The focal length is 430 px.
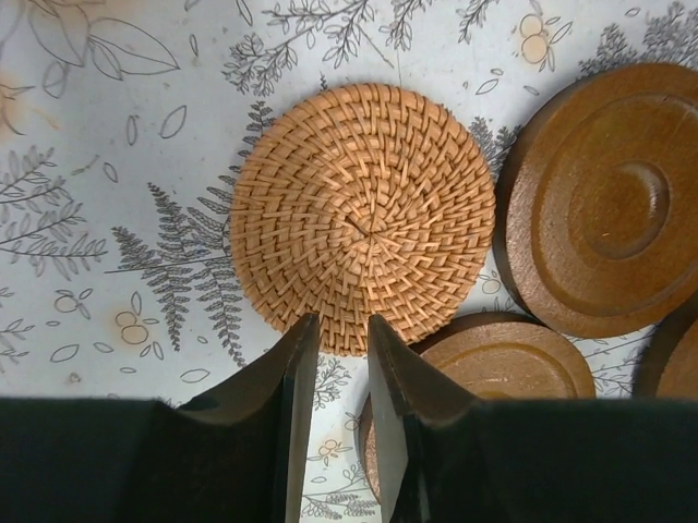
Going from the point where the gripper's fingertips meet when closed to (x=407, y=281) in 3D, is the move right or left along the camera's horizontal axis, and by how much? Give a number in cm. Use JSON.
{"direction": "right", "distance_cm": 2.5}

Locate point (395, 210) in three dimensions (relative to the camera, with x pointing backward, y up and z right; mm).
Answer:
(-154, 20, 16)

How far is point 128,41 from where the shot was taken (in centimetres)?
12.7

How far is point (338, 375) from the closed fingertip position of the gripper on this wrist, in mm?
35

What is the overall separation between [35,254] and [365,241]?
0.111 m

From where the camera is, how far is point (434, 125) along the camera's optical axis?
0.485 feet

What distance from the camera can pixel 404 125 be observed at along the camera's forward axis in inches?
5.74

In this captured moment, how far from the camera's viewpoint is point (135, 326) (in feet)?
0.496

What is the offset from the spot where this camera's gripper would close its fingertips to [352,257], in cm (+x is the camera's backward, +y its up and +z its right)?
(-0.8, 2.2, 0.4)

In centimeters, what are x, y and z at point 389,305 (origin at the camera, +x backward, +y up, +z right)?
(-16.3, -1.5, 1.5)

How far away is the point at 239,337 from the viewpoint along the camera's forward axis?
160mm

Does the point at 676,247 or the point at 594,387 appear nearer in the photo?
the point at 676,247

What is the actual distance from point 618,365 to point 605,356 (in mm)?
10

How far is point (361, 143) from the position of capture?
0.144 meters

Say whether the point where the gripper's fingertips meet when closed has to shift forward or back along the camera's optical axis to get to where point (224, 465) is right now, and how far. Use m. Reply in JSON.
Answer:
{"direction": "back", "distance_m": 0.099}

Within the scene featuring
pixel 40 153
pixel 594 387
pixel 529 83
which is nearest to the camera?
pixel 40 153

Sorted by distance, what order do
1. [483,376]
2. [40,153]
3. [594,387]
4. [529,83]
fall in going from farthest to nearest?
1. [594,387]
2. [483,376]
3. [529,83]
4. [40,153]

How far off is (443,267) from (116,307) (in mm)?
120

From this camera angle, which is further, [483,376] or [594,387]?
[594,387]

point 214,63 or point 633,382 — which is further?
point 633,382

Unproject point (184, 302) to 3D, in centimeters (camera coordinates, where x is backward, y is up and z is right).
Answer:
(-15.2, -1.3, -6.0)

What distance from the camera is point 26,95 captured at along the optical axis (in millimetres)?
125

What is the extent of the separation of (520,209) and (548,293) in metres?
0.038

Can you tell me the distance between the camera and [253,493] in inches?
2.39

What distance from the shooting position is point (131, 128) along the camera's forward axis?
13.3 cm

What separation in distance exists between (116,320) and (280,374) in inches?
3.56
